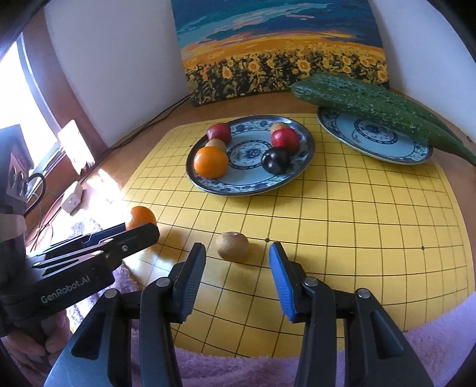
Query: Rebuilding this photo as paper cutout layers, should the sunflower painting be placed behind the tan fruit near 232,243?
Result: yes
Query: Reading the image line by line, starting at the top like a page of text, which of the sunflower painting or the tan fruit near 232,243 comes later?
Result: the tan fruit
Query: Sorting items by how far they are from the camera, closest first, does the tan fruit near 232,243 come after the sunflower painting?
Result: no
